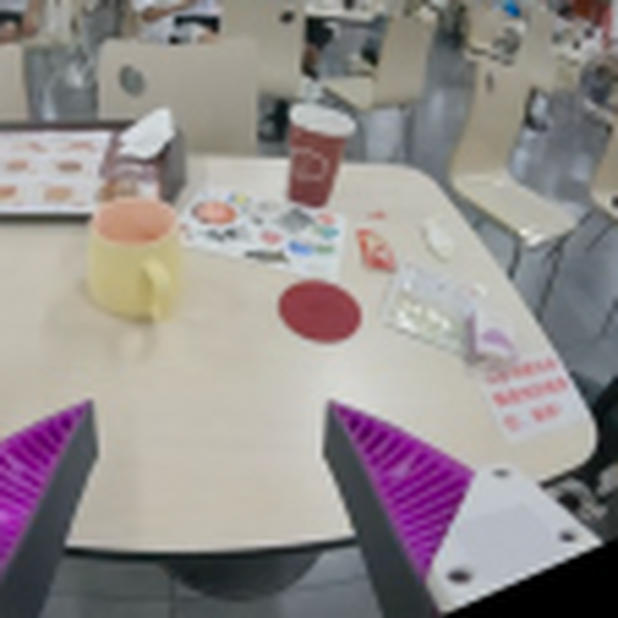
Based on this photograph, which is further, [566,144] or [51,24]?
[566,144]

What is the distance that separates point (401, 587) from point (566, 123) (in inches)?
215.31

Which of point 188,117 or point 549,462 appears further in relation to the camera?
point 188,117

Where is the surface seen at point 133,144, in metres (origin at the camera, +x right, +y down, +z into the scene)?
(-0.269, -0.254, 0.680)

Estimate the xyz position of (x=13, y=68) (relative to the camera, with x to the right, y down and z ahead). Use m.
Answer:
(-0.593, -0.484, 0.750)

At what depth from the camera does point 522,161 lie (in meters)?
3.17

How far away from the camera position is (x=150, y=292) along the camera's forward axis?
0.43 metres

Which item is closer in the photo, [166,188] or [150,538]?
[150,538]

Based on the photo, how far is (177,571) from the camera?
0.89 m

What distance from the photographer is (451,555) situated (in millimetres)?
82

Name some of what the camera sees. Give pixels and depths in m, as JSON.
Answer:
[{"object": "red coaster", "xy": [319, 314], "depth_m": 0.513}, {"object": "round beige table", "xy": [150, 418], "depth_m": 0.379}, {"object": "dark tray", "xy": [8, 172], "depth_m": 0.585}, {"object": "brown cup", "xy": [319, 155], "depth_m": 0.608}]

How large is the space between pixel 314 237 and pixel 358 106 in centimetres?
161.7

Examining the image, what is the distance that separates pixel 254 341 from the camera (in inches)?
18.37

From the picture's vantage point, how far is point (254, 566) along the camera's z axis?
2.961 feet

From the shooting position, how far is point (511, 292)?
609mm

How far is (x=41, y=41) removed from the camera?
7.440 feet

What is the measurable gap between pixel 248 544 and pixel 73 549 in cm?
12.7

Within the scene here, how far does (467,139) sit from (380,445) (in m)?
1.58
